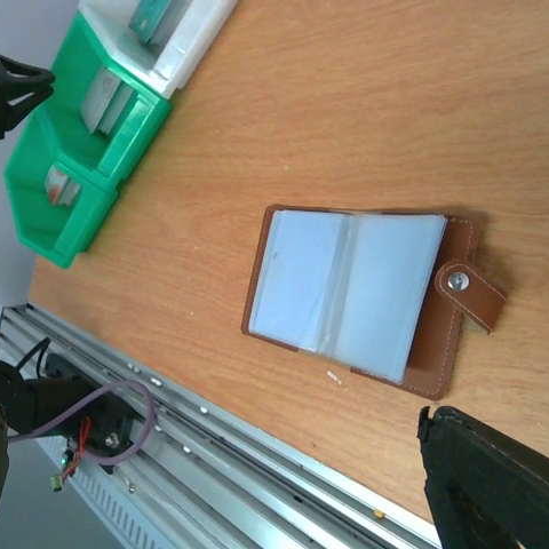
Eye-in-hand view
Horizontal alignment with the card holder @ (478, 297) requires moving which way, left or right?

right

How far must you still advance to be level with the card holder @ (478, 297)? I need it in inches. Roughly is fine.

5 in

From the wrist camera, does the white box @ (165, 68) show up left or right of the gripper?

left

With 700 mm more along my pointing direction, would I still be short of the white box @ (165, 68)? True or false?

false

